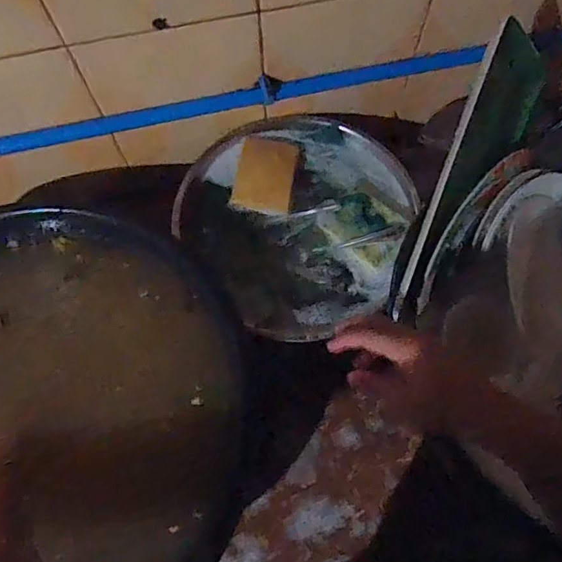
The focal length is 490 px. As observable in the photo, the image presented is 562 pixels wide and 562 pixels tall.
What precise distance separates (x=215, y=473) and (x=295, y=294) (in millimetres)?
217

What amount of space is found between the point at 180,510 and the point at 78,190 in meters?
0.421

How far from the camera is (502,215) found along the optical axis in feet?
1.759

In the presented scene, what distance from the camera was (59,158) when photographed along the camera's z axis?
64.1 cm

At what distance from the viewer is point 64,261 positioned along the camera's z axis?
601 mm

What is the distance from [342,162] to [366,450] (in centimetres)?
37.2

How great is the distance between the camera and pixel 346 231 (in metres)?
0.625

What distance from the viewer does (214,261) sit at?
1.978 ft

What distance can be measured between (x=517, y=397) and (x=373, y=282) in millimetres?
197

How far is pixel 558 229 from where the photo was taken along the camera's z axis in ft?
1.822

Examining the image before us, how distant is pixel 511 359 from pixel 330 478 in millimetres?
254

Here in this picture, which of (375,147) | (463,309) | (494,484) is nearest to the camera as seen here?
(494,484)

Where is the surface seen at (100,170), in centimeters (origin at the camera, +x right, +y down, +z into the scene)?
(-24.1, -14.9, 66.4)

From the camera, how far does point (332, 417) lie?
24.50 inches

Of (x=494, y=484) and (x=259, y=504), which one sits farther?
(x=259, y=504)

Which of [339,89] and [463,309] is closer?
[463,309]

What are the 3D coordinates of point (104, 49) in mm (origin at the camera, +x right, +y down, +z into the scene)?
(-186, -245, 515)

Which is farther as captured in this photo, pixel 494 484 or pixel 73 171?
pixel 73 171

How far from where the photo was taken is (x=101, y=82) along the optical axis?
0.547 metres

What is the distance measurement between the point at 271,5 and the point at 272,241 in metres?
0.270

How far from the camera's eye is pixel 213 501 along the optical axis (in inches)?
19.90

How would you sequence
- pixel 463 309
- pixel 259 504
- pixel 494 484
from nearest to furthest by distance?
pixel 494 484 < pixel 463 309 < pixel 259 504

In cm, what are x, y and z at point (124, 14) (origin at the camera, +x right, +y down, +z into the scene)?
(-15.4, -26.3, 47.9)
